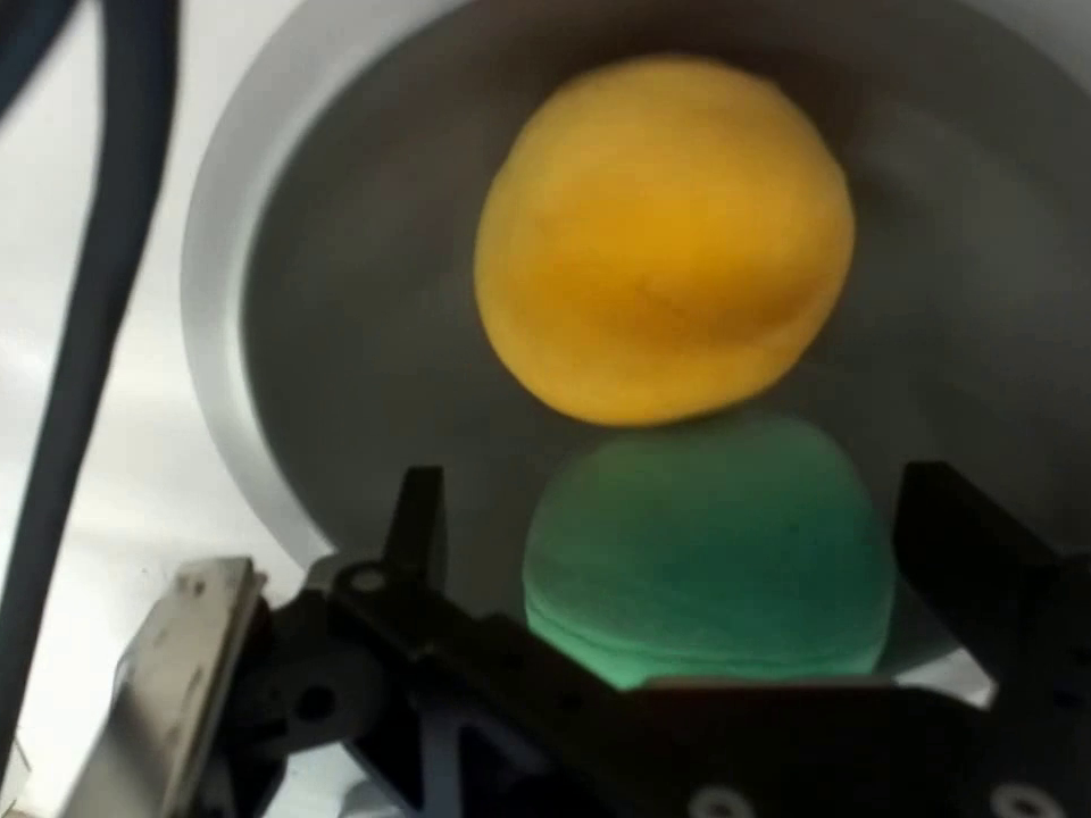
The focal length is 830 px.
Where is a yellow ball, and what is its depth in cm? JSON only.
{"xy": [665, 240], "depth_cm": 11.7}
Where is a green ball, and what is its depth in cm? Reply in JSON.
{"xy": [710, 566], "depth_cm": 13.3}
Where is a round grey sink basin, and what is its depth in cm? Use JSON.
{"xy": [1023, 356], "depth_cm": 13.8}
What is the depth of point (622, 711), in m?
0.08
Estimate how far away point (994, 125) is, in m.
0.12
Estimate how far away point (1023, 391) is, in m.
0.14
